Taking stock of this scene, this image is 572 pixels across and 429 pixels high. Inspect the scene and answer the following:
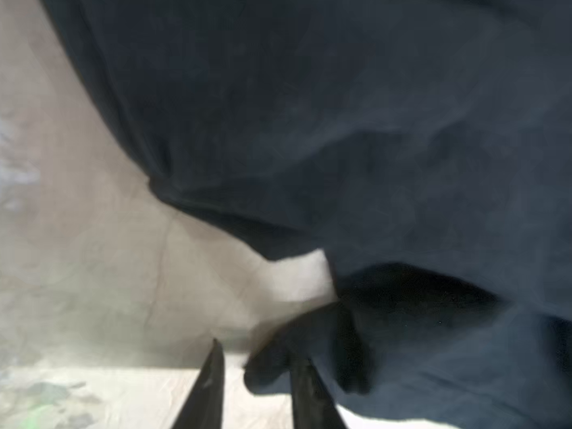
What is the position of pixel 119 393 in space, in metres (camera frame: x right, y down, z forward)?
(-0.059, 0.059, 0.093)

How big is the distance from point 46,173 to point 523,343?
16.3 centimetres

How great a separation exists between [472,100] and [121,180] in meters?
0.082

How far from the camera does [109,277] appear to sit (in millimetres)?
72

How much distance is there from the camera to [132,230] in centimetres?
6.7

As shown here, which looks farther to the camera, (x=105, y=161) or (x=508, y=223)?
(x=508, y=223)

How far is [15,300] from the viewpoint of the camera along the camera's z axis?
0.070m

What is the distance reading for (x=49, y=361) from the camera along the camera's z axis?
8.2 centimetres

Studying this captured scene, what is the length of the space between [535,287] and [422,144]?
6.1 centimetres

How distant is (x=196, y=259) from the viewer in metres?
0.075

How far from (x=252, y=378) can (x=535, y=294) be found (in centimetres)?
9.4

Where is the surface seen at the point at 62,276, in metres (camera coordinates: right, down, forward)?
(-0.061, 0.016, 0.069)

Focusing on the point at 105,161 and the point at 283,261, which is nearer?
the point at 105,161

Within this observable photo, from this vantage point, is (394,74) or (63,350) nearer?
(394,74)

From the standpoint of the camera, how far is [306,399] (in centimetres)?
7.1

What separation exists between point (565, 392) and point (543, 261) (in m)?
0.086

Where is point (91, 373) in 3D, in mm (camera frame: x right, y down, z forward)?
(-65, 50, 87)

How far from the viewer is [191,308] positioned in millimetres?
82

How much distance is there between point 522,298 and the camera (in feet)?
0.309

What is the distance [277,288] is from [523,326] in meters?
0.091

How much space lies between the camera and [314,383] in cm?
7.5
